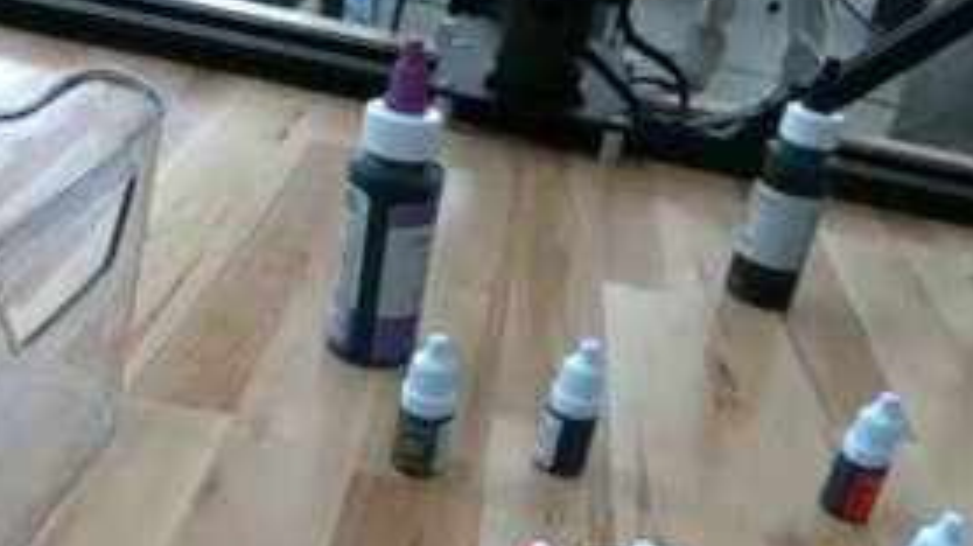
<question>Suppose a caption reads 'the small bottle at (789,194) appears on the right side of the purple bottle at (390,208)'. Is the caption in error?</question>
<answer>no</answer>
<question>After a 90-degree clockwise rotation of the image, is the purple bottle at (390,208) positioned above or below the small bottle at (789,194)?</question>
<answer>above</answer>
